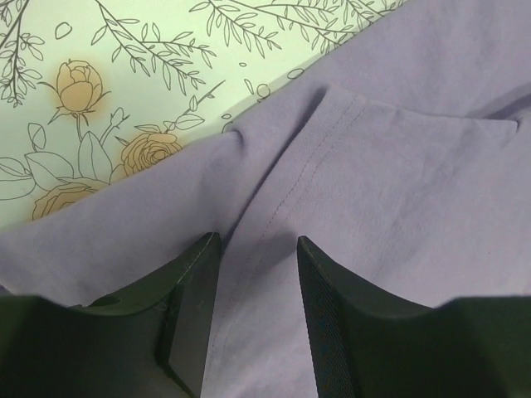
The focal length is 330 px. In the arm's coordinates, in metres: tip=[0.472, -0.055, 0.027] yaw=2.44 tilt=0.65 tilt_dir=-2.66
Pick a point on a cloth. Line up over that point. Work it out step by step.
Cloth: at (380, 157)
Where the gripper would land: (255, 241)
Gap right in the picture ≈ 0.061 m
Gap up in the picture ≈ 0.036 m
Picture right, in the arm's axes = (cos(yaw), sin(yaw)) = (cos(2.44), sin(2.44)) = (-0.764, 0.645)
Picture up, in the arm's axes = (-sin(yaw), cos(yaw)) = (-0.645, -0.764)
Move = gap right × picture right + gap up × picture up = 0.061 × (-0.764, 0.645) + 0.036 × (-0.645, -0.764) = (-0.070, 0.012) m
New position = tip + move = (0.472, -0.055) + (-0.070, 0.012) = (0.402, -0.043) m
Length of the move = √((-0.070)² + 0.012²) = 0.071 m
Lined up before the move (within 0.02 m)? 0.071 ≥ 0.02, so no
